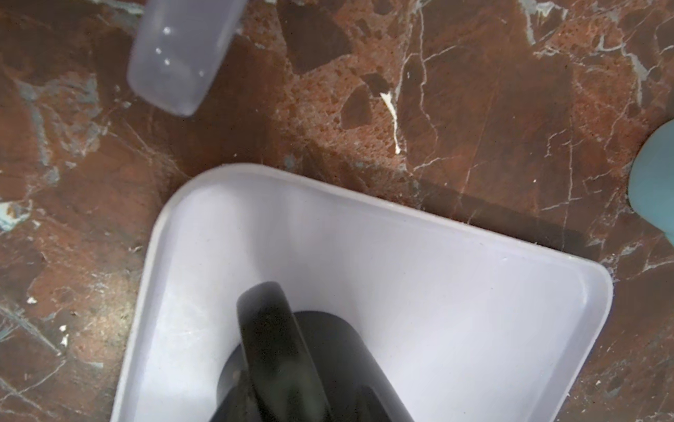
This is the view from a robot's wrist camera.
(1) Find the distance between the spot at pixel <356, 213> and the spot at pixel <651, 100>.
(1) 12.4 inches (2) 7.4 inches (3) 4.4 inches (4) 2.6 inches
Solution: 2
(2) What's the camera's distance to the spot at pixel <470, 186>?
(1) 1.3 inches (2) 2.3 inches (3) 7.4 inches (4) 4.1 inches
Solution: 3
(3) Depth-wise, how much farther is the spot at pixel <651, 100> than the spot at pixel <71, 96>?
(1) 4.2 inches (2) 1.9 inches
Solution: 1
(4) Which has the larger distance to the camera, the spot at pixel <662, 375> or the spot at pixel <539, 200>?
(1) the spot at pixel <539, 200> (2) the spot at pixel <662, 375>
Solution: 2
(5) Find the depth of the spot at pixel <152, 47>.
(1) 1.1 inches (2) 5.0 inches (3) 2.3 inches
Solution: 3
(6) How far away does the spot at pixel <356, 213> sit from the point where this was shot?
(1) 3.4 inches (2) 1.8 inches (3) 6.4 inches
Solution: 3
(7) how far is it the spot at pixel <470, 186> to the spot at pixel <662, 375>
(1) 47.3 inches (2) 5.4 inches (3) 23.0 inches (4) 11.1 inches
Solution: 4
